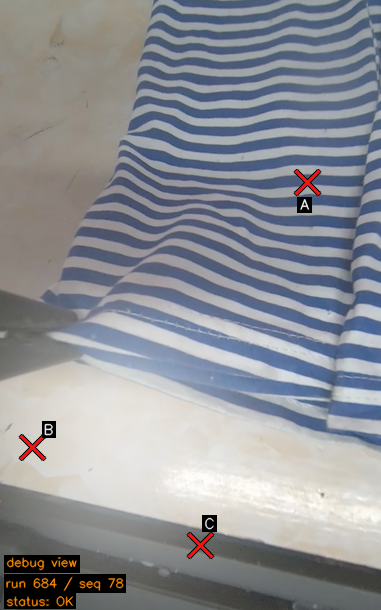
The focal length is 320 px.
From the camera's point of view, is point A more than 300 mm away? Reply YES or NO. NO
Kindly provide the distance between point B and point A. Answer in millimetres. 169
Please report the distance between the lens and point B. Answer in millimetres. 154
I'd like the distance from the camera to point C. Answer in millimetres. 121
